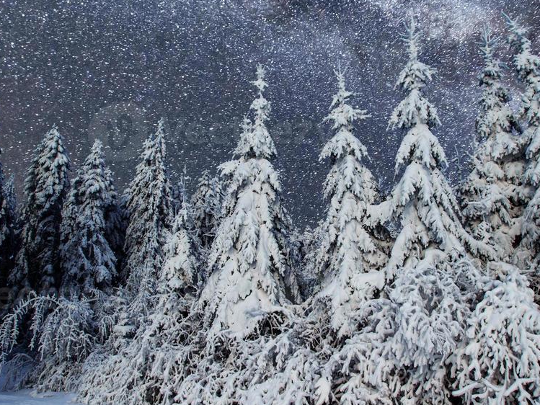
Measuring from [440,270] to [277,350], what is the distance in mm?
4994

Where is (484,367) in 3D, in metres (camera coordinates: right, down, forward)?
(4.38, 3.35, 9.71)

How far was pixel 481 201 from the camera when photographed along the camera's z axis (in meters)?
17.5

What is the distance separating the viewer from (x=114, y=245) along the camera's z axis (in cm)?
3938

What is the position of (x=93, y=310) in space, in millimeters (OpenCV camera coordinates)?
(-8293, 5059, 25093)

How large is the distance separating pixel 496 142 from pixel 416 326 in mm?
10645

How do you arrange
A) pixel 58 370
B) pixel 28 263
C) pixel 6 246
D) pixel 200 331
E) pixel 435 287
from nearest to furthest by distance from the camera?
1. pixel 435 287
2. pixel 200 331
3. pixel 58 370
4. pixel 28 263
5. pixel 6 246

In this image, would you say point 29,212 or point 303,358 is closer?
point 303,358

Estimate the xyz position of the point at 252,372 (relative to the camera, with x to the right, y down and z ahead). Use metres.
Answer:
(-0.39, 4.67, 14.12)

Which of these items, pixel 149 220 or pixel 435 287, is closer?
pixel 435 287

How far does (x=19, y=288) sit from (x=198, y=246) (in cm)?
1233

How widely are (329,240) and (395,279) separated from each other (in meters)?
3.04

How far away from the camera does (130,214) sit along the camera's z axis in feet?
129

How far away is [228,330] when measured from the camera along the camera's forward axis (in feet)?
51.3

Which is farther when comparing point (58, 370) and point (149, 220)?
point (149, 220)

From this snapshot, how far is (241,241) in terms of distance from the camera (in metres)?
16.8

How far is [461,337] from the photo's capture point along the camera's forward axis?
1048 cm

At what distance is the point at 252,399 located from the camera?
12916mm

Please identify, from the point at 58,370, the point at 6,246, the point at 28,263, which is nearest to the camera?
the point at 58,370

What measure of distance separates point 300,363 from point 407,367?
2.85 m

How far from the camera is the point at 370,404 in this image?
38.5 feet

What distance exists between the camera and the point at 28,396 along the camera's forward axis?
20.8 metres

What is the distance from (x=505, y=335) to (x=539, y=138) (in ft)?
31.2
